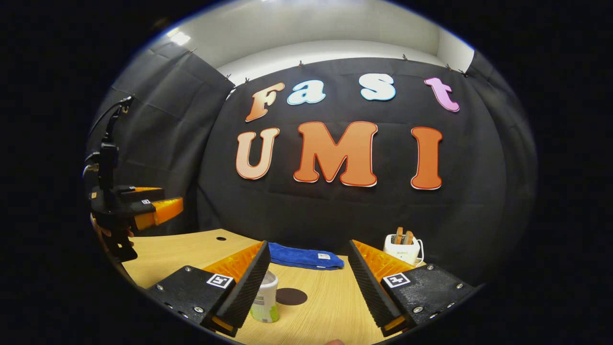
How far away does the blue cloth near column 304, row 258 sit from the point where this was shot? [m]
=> It's 0.519 m away.
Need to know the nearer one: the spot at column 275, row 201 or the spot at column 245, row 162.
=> The spot at column 275, row 201 sits closer.
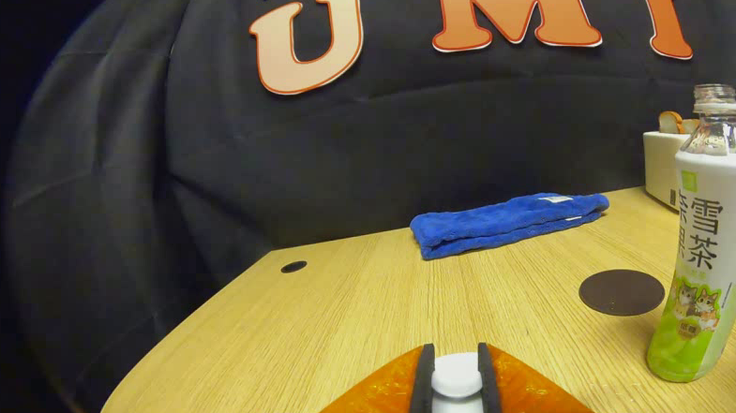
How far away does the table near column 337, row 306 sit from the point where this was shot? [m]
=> It's 0.400 m away.
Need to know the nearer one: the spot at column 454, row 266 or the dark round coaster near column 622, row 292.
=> The dark round coaster near column 622, row 292 sits closer.
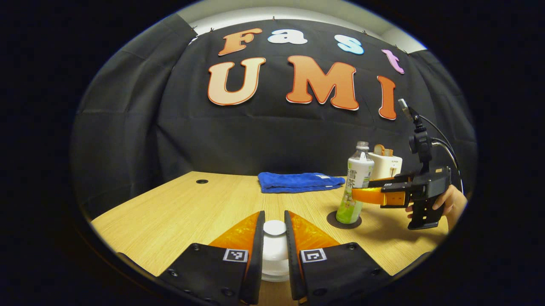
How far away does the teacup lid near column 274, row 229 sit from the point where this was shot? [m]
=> It's 0.109 m away.
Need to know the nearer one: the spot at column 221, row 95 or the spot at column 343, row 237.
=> The spot at column 343, row 237 sits closer.
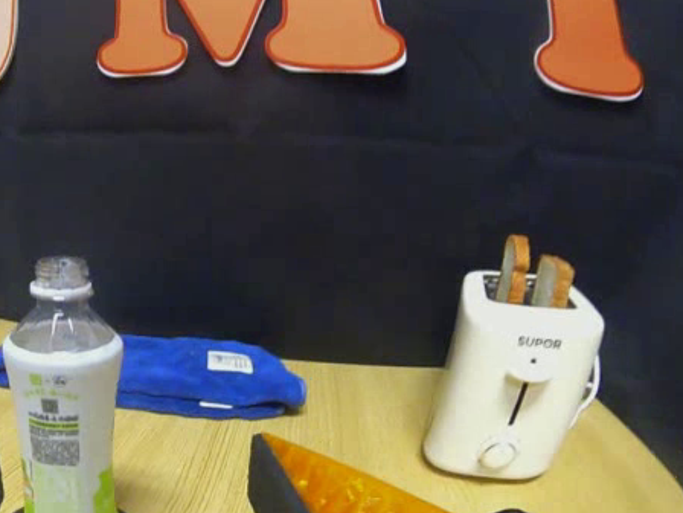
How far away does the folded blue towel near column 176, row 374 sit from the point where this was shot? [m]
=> It's 0.465 m away.
